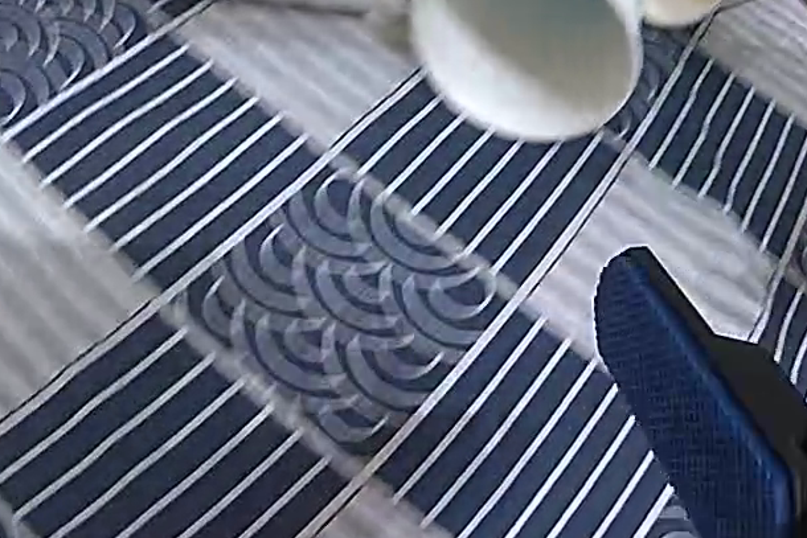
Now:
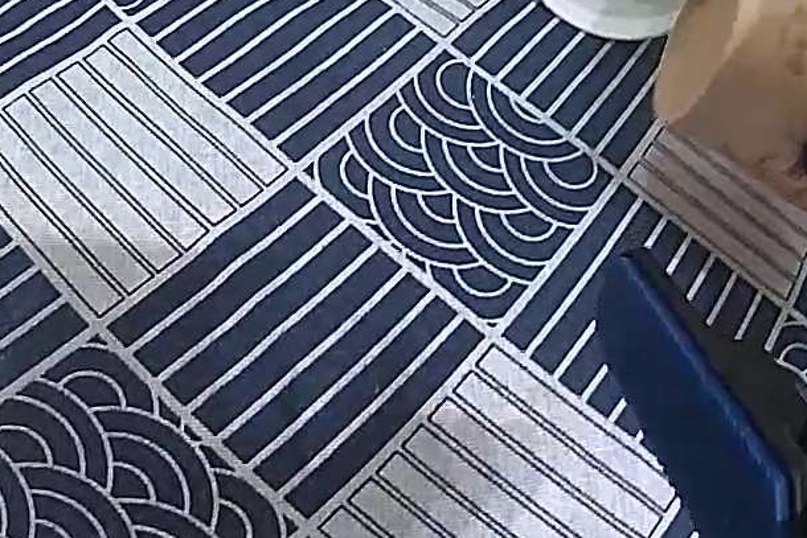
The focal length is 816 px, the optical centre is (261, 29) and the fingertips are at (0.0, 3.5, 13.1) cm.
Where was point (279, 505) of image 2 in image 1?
out of view
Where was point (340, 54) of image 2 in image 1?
[217, 170]
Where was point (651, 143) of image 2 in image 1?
[558, 257]
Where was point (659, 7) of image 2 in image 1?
[577, 102]
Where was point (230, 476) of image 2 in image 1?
out of view
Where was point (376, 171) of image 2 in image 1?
[247, 299]
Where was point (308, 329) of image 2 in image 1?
[161, 474]
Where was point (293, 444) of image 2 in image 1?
out of view
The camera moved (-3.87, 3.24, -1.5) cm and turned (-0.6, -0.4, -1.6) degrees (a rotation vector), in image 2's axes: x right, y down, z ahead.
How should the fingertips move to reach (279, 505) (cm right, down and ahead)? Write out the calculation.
Match in image 1: out of view, so can't triangulate
Depth ≈ 17.2 cm
Right of the camera ≈ 0.4 cm
Down from the camera ≈ 11.5 cm
Offset = (right, down, depth) − fingertips = (0.4, 11.5, 17.2) − (0.0, 3.5, 13.1) = (0.4, 8.0, 4.1) cm
Between the fingers? no
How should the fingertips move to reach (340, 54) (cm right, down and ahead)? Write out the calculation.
Match in image 1: (217, 170)
Lens distortion: small
With the camera's turn undone = (217, 170) rotated by (0.6, 0.4, 1.6) degrees = (219, 160)
Shift in x = 219 − 340 = -121 px
Pixels from centre = 219 − 261 = -42 px
Depth = (focal length × move right − pixels from centre × move ahead) / shift = (816 × (-3.87) − (-42) × (-1.5)) / (-121) = (-3157.92 − 63) / (-121) = -3220.92 / (-121) = 26.6 cm
Right of the camera = (x − centre x) × depth / focal length = (340 − 261) × 26.6 / 816 = 2.6 cm
Down from the camera = (y − centre y) × depth / focal length = (54 − 29) × 26.6 / 816 = 0.8 cm
Offset = (right, down, depth) − fingertips = (2.6, 0.8, 26.6) − (0.0, 3.5, 13.1) = (2.6, -2.7, 13.5) cm
Between the fingers? no
